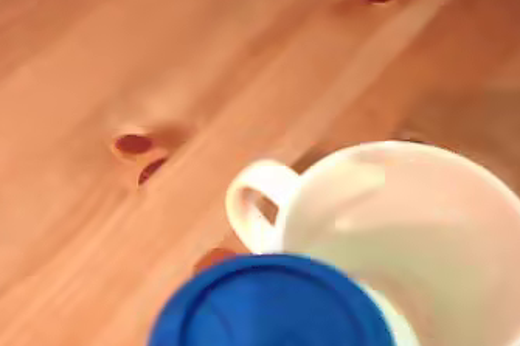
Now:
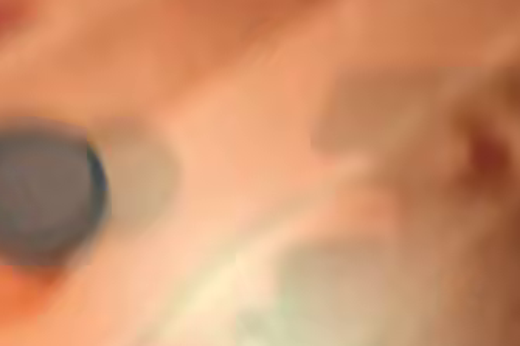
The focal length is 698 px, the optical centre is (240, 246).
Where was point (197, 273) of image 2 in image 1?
out of view
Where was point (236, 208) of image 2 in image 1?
out of view
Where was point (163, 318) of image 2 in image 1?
out of view
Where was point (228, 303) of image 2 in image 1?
out of view
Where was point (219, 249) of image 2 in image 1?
out of view
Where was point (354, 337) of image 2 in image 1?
out of view
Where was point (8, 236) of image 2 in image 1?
out of view
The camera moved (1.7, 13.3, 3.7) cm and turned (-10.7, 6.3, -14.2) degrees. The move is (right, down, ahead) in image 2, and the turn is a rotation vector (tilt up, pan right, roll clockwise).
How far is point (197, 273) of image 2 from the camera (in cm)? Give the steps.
Same point in image 1: out of view, so can't triangulate
Depth: about 20.4 cm
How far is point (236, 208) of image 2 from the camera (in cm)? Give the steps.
Same point in image 1: out of view, so can't triangulate
Depth: about 21.3 cm
